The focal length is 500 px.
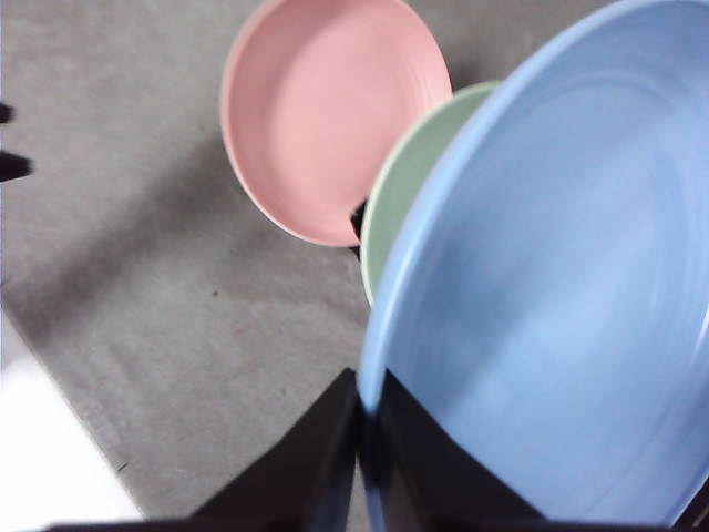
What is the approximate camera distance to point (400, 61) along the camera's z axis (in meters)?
0.413

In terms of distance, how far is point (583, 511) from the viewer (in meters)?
0.179

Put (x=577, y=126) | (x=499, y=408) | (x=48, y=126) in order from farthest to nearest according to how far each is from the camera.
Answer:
1. (x=48, y=126)
2. (x=499, y=408)
3. (x=577, y=126)

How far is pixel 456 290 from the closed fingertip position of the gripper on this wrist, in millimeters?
36

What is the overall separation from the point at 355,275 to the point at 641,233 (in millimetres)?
300

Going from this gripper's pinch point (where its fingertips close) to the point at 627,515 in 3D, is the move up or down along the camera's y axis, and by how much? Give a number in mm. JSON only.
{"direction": "down", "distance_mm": 64}

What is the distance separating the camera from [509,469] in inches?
6.33

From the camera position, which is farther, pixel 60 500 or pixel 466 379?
pixel 60 500

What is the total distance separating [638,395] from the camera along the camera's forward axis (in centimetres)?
18.5

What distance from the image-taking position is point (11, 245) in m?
0.481

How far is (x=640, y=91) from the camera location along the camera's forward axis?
138 mm

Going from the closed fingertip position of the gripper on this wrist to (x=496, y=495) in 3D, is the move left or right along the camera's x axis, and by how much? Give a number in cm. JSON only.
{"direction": "right", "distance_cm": 1.8}

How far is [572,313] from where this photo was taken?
0.523ft

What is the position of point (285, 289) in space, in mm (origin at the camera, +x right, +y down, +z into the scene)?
(-70, 23, 447)

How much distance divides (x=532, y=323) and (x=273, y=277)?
327 mm

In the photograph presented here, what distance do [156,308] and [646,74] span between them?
1.377 ft

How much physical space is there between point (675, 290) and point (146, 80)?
0.520 metres

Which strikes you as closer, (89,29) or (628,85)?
(628,85)

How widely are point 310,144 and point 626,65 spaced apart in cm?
32.0

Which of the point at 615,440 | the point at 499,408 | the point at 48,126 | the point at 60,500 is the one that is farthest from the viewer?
the point at 48,126

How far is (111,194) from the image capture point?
490mm

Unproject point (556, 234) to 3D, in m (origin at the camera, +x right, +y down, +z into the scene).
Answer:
(0.057, -0.009, 0.147)

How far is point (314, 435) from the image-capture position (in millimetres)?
88

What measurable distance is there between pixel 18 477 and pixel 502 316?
17.63 inches

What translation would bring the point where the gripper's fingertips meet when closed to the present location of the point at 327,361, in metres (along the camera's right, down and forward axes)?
(-0.031, 0.053, 0.299)

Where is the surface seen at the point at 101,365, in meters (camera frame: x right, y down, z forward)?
(-0.228, 0.088, 0.437)

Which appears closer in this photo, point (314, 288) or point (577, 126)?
point (577, 126)
